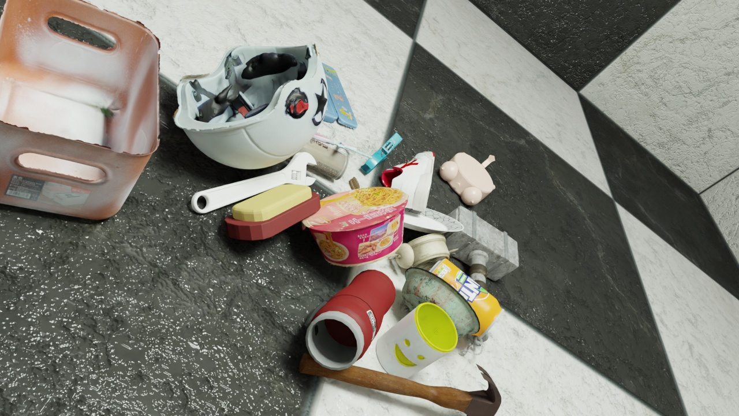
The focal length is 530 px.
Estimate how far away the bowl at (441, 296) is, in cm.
89.8
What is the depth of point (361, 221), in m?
0.844
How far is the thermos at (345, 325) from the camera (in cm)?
77.8
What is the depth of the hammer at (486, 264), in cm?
106.8
